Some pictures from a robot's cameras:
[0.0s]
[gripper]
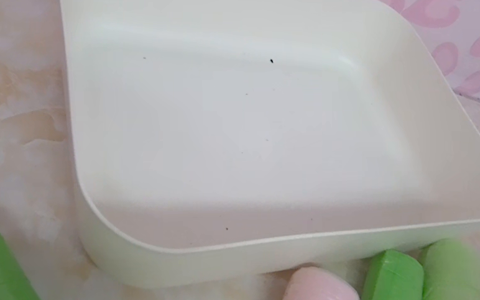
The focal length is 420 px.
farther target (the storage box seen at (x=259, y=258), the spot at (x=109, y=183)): spot at (x=109, y=183)
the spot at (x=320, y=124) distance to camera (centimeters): 43.5
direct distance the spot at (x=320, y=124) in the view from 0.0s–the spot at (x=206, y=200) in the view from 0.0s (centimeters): 16.6
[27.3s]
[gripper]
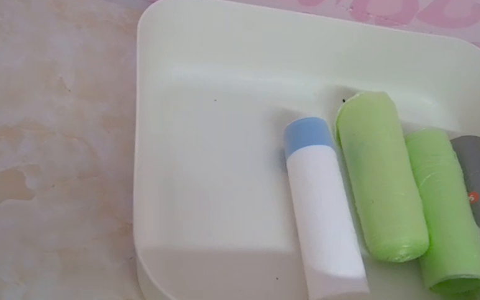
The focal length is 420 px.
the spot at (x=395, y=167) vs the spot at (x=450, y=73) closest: spot at (x=395, y=167)
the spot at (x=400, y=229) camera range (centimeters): 33.0
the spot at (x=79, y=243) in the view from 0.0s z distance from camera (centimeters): 27.1
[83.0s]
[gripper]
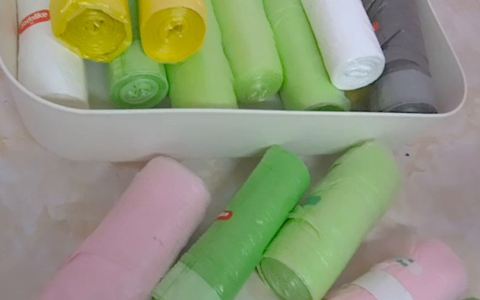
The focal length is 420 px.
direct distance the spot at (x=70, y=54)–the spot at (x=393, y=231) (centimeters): 29.1
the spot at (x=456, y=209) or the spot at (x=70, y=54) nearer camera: spot at (x=70, y=54)
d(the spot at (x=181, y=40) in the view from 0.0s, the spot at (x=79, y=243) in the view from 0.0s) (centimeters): 21.9
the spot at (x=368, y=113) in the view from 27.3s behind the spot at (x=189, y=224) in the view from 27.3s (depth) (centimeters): 6.1
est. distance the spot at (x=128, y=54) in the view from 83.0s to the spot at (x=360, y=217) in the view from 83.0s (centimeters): 20.0
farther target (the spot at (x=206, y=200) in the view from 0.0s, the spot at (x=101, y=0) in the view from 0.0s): spot at (x=101, y=0) in the view from 0.0s
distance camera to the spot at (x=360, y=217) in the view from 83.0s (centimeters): 30.2
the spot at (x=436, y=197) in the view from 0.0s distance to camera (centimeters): 43.3
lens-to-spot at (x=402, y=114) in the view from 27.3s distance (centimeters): 46.9
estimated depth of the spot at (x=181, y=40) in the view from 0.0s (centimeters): 41.5
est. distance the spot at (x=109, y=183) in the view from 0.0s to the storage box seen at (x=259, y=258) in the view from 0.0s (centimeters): 12.4
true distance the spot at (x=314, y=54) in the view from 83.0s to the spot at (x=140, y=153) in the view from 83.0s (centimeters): 16.6
